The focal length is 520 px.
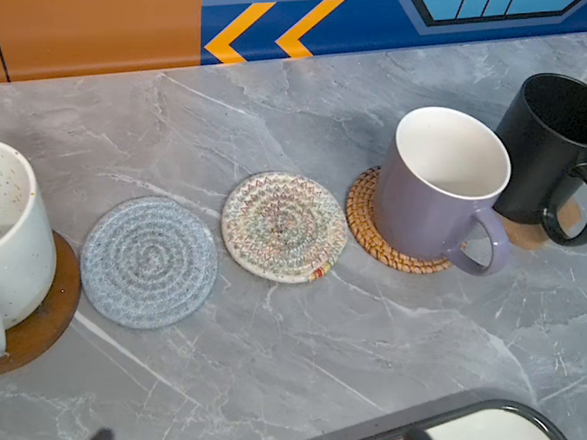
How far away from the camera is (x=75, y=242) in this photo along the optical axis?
408 mm

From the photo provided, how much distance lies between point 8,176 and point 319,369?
24.6 cm

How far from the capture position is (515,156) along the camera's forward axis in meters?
0.45

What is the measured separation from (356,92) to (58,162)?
1.016 ft

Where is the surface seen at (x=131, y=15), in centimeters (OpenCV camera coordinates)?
(-16.7, -19.6, 50.5)

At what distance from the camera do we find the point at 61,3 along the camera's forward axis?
1.553 ft

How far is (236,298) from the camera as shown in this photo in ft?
1.33

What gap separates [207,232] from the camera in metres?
0.43

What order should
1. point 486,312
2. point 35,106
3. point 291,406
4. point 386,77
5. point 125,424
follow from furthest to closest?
point 386,77 → point 35,106 → point 486,312 → point 291,406 → point 125,424

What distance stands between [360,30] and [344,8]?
0.04 m

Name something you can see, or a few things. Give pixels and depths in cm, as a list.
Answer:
- tan paw-shaped coaster [529,234]: 48.0 cm
- tan rattan round coaster [369,230]: 45.6 cm

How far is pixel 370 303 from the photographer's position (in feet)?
1.39

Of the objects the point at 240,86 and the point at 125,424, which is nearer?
the point at 125,424

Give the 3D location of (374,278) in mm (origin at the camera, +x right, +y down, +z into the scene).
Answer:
(63, 42, 435)

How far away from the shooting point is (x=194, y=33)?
54.4cm

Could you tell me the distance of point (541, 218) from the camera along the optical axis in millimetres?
467

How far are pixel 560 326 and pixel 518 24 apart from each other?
0.42 meters

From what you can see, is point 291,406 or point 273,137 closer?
point 291,406
